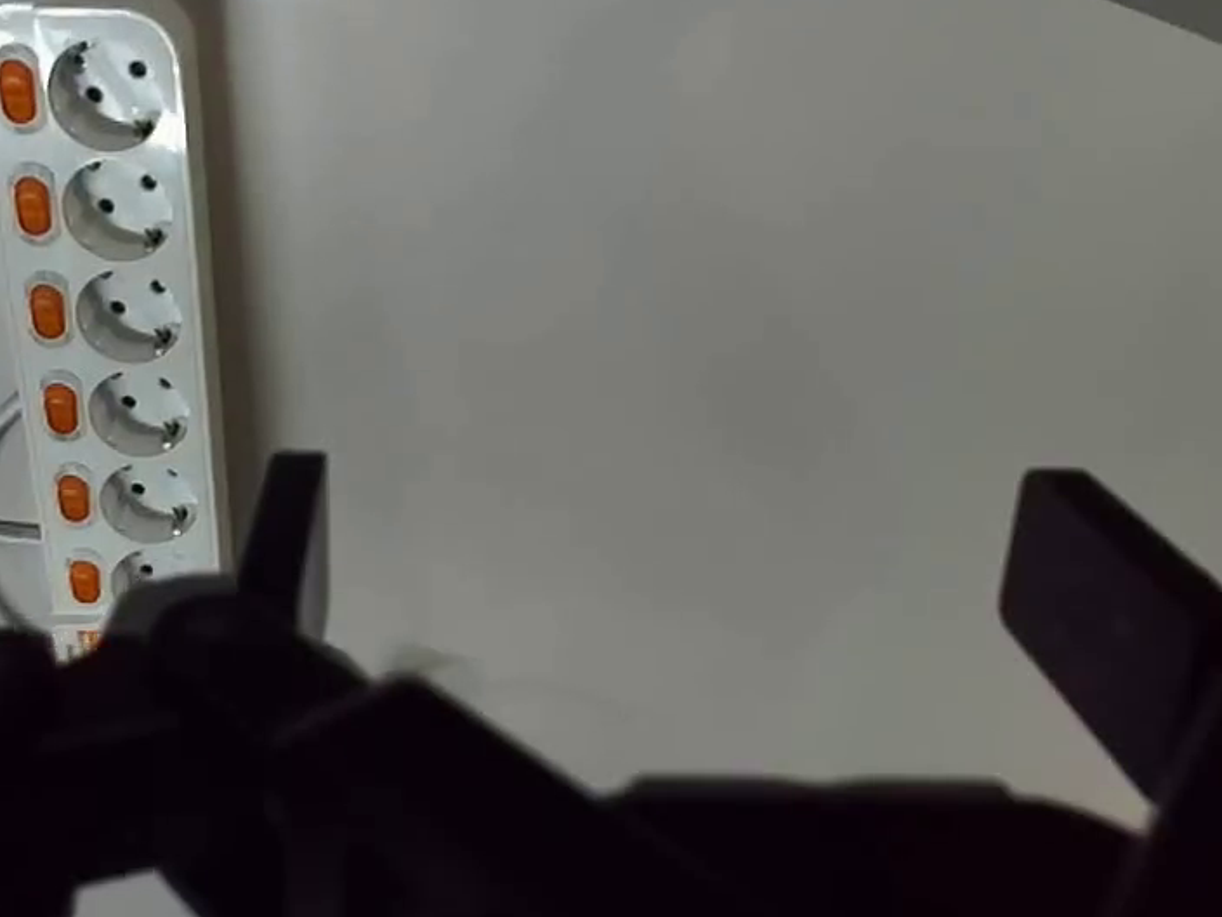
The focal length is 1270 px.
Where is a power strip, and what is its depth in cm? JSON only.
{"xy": [92, 363], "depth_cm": 48.9}
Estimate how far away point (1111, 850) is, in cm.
9.0
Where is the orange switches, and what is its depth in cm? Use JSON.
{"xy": [47, 313], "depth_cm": 47.8}
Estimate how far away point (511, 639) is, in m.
0.62
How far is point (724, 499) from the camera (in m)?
0.58
